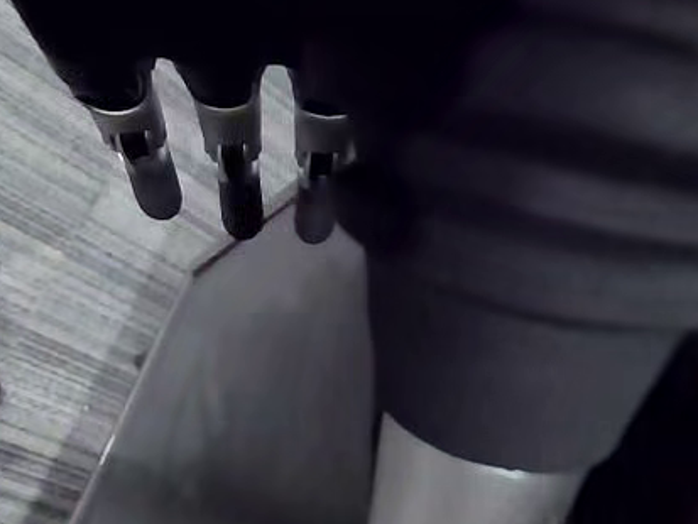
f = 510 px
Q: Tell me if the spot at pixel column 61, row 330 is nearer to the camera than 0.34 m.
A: Nope.
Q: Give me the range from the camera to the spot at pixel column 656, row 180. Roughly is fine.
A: 0.05 m.
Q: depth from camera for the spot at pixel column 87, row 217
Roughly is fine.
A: 0.59 m.
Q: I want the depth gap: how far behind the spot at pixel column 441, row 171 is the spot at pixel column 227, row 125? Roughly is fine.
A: 0.07 m.
